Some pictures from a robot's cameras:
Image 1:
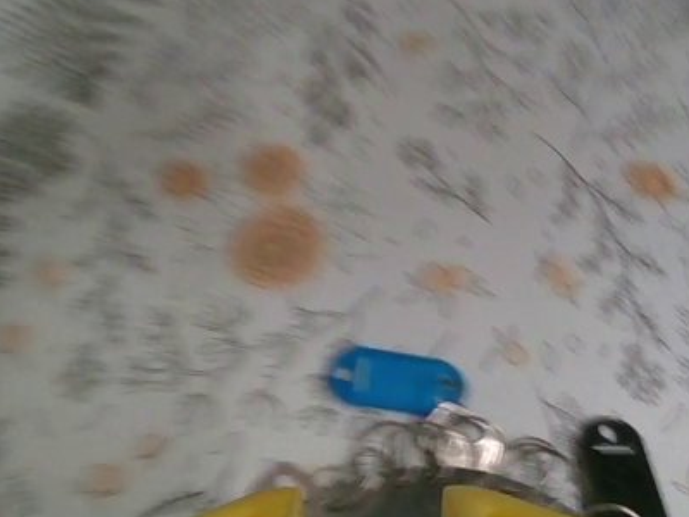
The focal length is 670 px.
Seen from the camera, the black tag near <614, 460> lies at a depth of 21.9 centimetres.
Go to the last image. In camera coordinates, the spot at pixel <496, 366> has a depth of 24.2 centimetres.
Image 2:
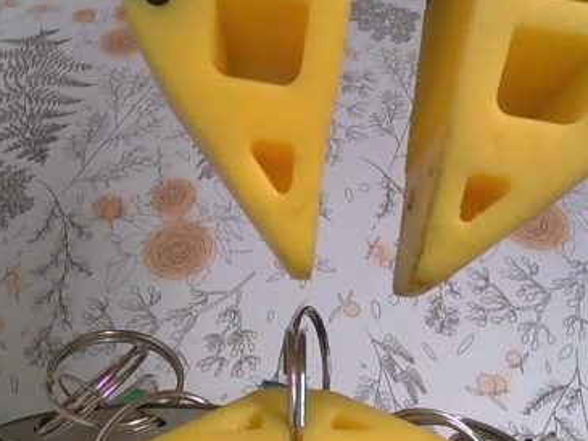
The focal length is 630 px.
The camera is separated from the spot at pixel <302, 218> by 7.3 centimetres.
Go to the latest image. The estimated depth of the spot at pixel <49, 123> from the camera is 42.8 centimetres.
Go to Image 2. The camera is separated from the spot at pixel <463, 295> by 33.0 centimetres.
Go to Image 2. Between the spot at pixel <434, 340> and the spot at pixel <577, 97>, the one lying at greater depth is the spot at pixel <434, 340>.
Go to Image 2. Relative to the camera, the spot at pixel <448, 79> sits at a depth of 7.4 centimetres.
